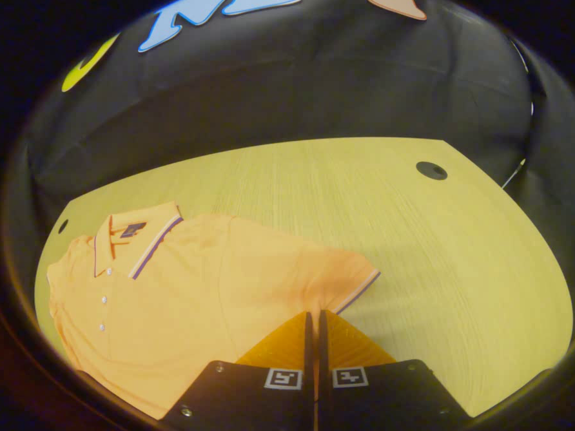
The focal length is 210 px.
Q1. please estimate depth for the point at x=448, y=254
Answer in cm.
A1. ~15 cm.

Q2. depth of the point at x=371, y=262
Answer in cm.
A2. ~16 cm.

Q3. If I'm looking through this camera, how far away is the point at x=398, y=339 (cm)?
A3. ~10 cm.

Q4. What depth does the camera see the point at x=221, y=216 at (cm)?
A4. ~22 cm.

